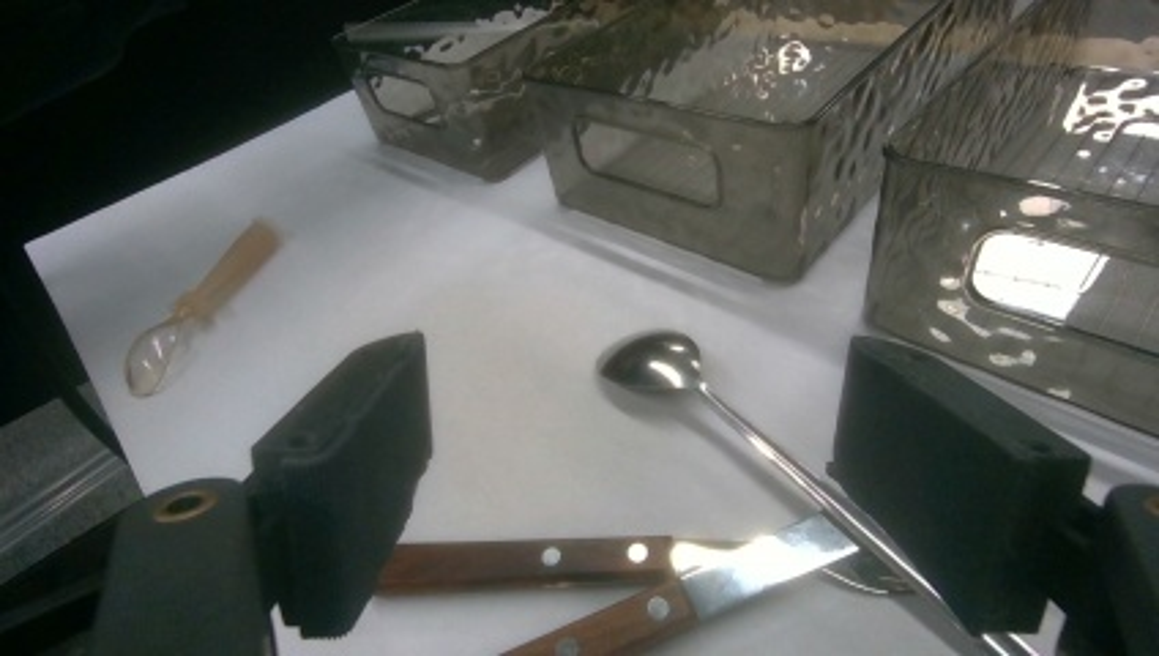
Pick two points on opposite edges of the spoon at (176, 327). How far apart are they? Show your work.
True size: about 12.4 cm
Edge pixels: (129, 386), (264, 221)
Size in pixels = sqrt((264 - 129)^2 + (386 - 221)^2) = 213 px
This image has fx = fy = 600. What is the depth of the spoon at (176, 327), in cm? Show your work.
Distance from the camera = focal length * true size / size in pixels = 600 * 12.4 / 213 = 34.9 cm
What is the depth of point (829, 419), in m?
0.211
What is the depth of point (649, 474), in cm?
20.9
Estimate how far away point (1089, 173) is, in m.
0.278
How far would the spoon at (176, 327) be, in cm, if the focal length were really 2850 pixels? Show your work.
Distance from the camera = focal length * true size / size in pixels = 2850 * 12.4 / 213 = 165.9 cm
